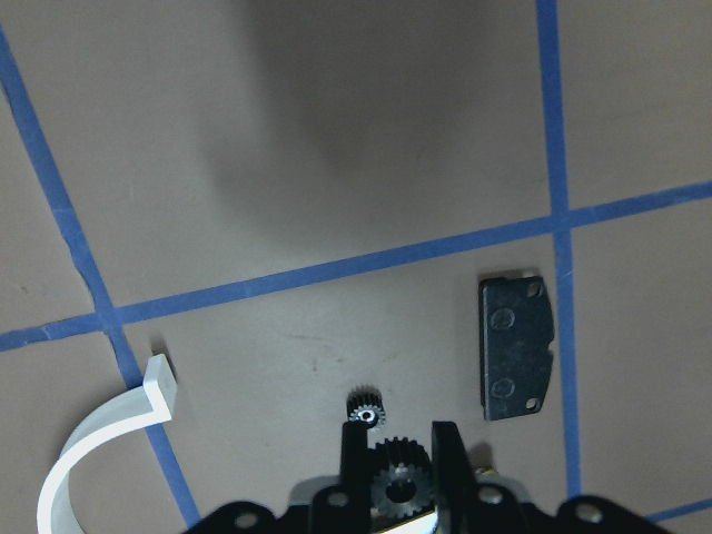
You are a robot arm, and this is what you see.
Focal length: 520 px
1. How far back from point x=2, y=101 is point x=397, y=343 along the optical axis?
about 2.7 inches
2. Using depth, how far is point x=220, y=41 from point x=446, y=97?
about 4.2 inches
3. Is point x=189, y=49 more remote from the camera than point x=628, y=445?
nope
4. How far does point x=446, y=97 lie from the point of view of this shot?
about 9.7 inches
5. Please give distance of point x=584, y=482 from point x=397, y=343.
about 6.9 inches
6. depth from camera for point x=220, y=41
about 8.9 inches
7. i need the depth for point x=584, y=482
about 13.7 inches
